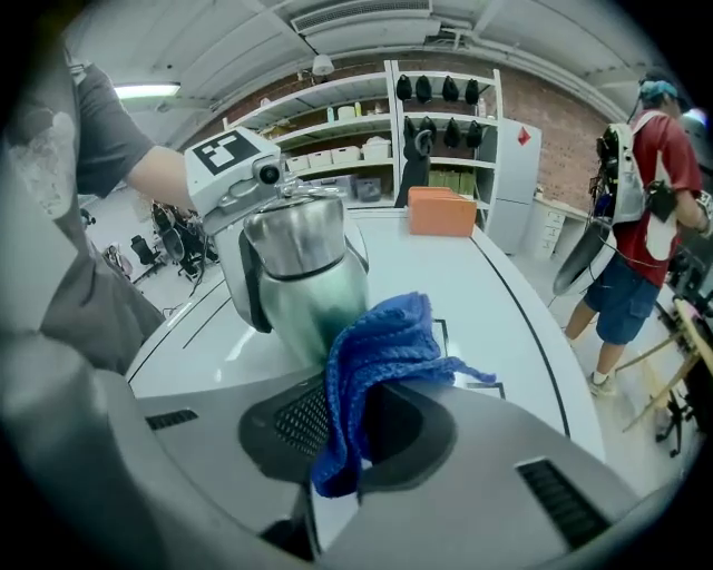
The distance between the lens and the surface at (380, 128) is 1543 mm.
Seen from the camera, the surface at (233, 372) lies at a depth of 142 mm.
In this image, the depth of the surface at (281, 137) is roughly 1386 mm.
